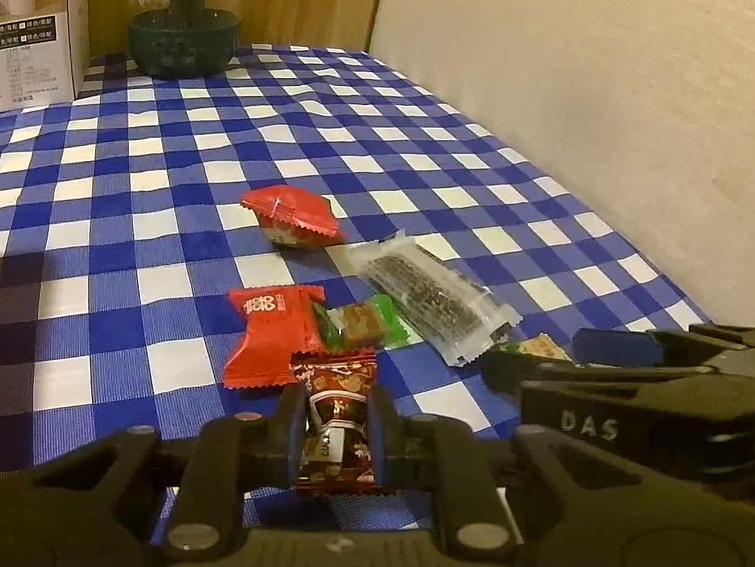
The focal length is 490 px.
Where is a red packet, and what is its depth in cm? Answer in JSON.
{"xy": [294, 216], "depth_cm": 24.9}
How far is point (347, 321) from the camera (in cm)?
22.8
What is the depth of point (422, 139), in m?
0.45
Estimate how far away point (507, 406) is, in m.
0.22
